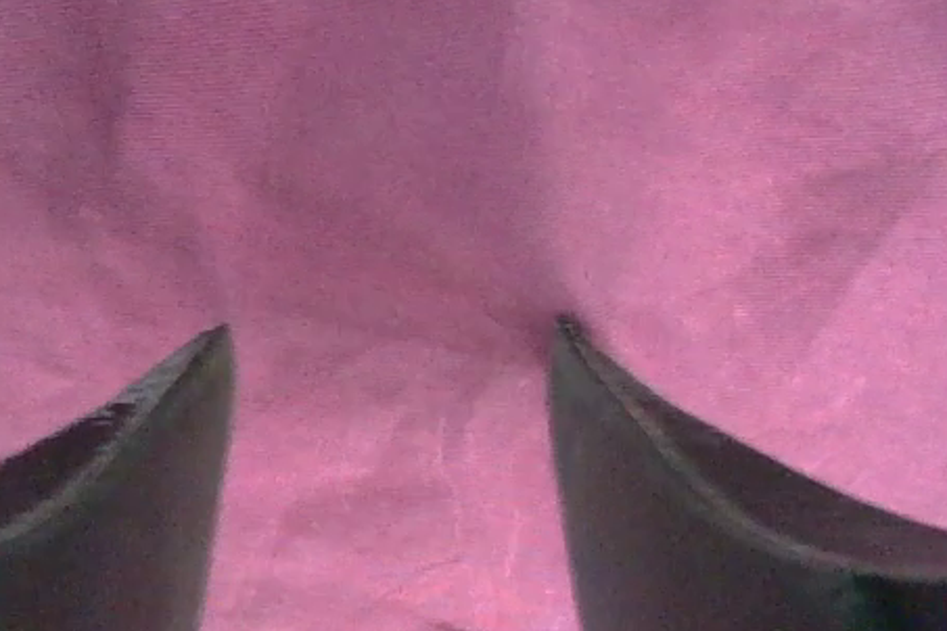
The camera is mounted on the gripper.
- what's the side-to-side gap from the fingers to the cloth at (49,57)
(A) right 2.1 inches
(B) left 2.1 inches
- B
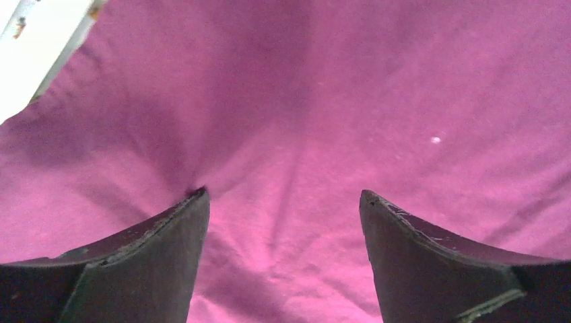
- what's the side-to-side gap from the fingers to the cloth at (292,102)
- right 0.2 inches
